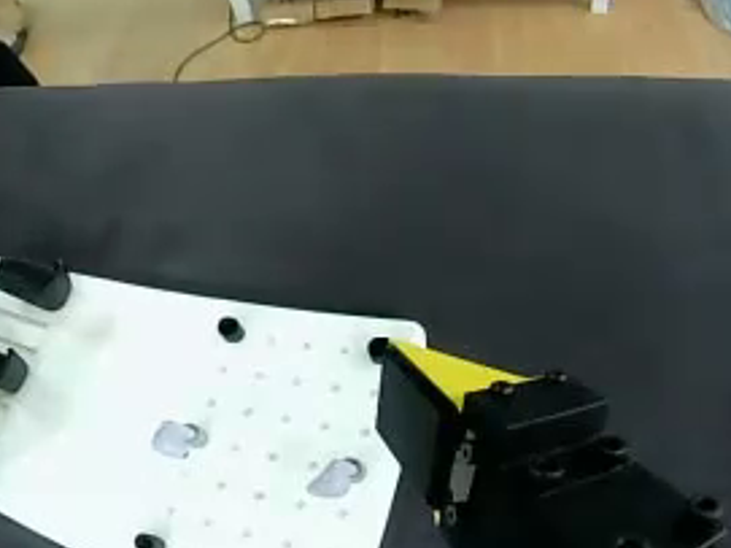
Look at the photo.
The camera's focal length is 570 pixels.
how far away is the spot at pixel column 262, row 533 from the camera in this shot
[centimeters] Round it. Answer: 25cm
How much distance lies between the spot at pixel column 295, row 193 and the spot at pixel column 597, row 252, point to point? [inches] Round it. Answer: 7in
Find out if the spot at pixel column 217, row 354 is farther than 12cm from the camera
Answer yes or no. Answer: yes
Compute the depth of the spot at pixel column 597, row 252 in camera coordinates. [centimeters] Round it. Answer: 30cm
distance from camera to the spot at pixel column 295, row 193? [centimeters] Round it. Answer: 35cm
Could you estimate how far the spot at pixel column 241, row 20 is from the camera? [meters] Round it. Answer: 1.67m
